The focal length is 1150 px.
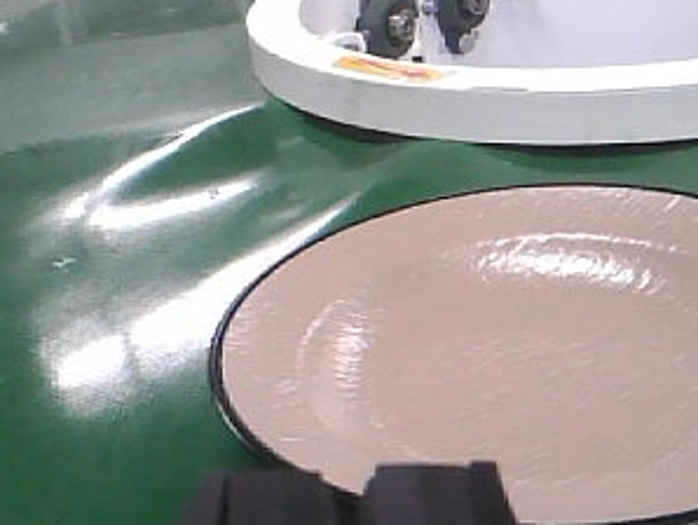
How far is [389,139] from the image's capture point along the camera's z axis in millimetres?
687

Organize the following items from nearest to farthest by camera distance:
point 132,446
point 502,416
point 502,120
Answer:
point 502,416 < point 132,446 < point 502,120

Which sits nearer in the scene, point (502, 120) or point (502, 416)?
point (502, 416)

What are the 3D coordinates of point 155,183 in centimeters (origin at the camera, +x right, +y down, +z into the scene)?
(-11.2, -4.5, 66.6)

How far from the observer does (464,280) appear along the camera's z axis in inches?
17.54

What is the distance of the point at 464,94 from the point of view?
635mm

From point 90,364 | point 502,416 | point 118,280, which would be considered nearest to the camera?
point 502,416

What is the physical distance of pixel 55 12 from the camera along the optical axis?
1.124m

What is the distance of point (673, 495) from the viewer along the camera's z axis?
317 millimetres

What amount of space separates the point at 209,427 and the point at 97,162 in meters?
0.326

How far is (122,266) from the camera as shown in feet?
1.872

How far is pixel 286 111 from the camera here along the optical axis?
0.758 meters

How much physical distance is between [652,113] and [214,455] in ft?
1.041

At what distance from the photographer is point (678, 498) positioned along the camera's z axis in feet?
1.031

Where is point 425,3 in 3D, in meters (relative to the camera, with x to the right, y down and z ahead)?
(0.070, -0.238, 1.057)

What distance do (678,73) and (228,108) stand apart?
30.7cm

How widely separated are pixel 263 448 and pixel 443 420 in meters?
0.067

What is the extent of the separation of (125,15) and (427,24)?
0.926 ft

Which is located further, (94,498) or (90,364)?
(90,364)

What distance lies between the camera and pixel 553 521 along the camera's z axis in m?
0.309

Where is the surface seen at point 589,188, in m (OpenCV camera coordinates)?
(0.097, -0.030, 0.465)

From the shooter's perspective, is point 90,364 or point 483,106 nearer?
point 90,364

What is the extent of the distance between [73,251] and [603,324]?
298mm
